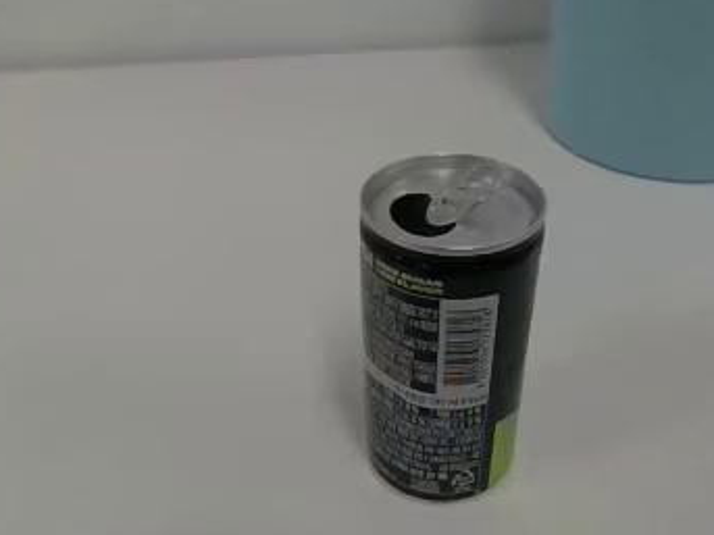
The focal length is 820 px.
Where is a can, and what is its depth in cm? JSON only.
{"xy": [448, 273], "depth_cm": 21.5}
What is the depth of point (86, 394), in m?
0.32
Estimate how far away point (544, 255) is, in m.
0.39
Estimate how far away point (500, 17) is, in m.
0.57
